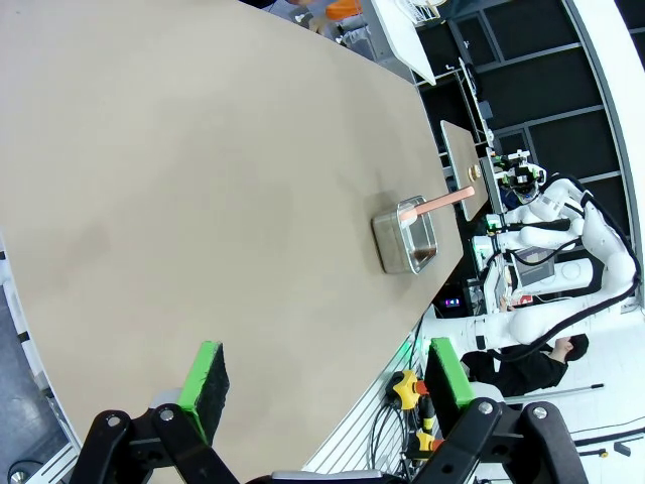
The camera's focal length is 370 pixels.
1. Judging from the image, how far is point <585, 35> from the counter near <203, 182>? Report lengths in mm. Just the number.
5120
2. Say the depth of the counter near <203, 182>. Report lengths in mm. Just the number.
339
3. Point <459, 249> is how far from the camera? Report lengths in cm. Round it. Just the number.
113
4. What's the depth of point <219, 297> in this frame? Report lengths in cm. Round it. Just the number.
33
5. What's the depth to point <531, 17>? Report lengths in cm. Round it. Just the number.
349
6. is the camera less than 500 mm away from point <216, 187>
yep
